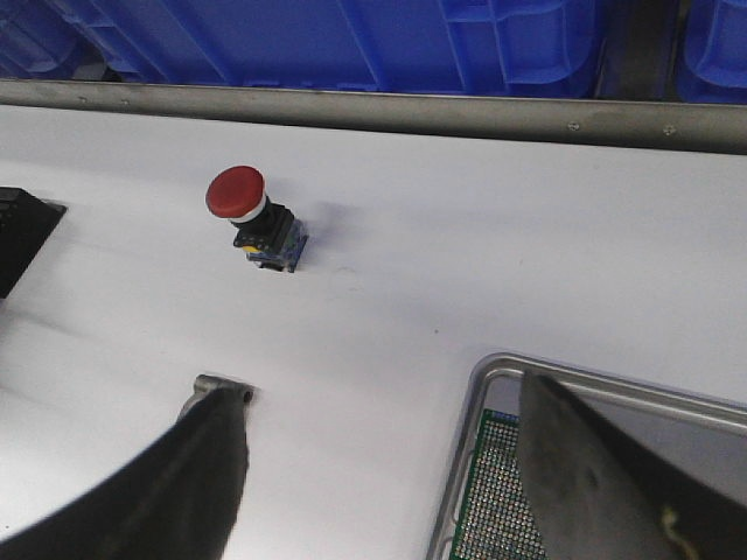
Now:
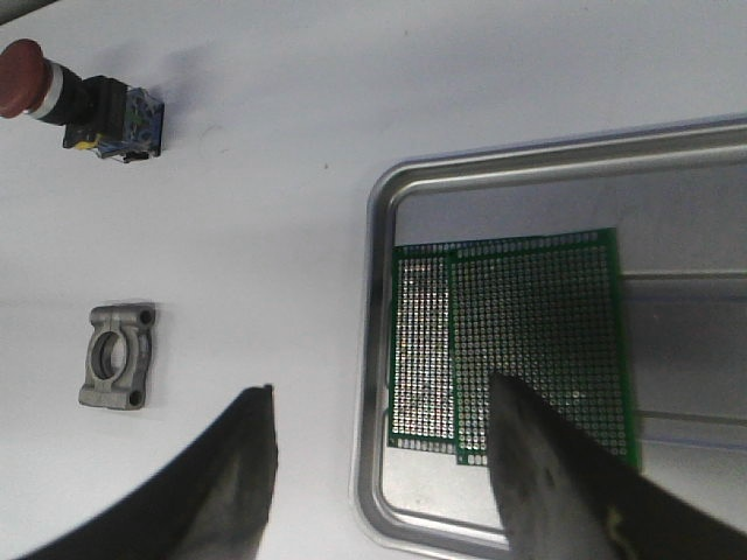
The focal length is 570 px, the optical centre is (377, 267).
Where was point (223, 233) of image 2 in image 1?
[334, 351]
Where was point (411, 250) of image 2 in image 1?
[498, 415]
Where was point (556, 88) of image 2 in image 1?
[625, 340]
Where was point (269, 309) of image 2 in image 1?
[360, 424]
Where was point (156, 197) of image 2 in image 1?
[280, 303]
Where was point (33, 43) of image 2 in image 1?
[259, 174]
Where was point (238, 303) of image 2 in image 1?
[333, 411]
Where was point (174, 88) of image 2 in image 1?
[319, 227]
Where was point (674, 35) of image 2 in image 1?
[711, 337]
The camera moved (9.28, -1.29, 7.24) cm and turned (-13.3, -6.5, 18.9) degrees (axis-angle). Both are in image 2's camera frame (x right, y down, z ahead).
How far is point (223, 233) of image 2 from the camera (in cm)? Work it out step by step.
In image 1: (334, 351)
Lens distortion: small
Without the rotation = (334, 351) rotated by (13.3, 6.5, -18.9) degrees = (406, 219)
Shift in x = 406 − 223 = 183 px
Pixels from centre = 406 − 377 = 29 px
Depth = (focal length × move right − pixels from centre × move ahead) ÷ shift = (570 × 9.28 − 29 × 7.24) ÷ 183 = (5289.6 − 209.96) ÷ 183 = 5079.64 ÷ 183 = 27.8 cm
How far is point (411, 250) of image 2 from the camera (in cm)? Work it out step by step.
In image 1: (498, 415)
Lens distortion: small
Without the rotation = (498, 415) rotated by (13.3, 6.5, -18.9) degrees = (584, 227)
Shift in x = 584 − 411 = 173 px
Pixels from centre = 584 − 377 = 207 px
Depth = (focal length × move right − pixels from centre × move ahead) ÷ shift = (570 × 9.28 − 207 × 7.24) ÷ 173 = (5289.6 − 1498.68) ÷ 173 = 3790.92 ÷ 173 = 21.9 cm
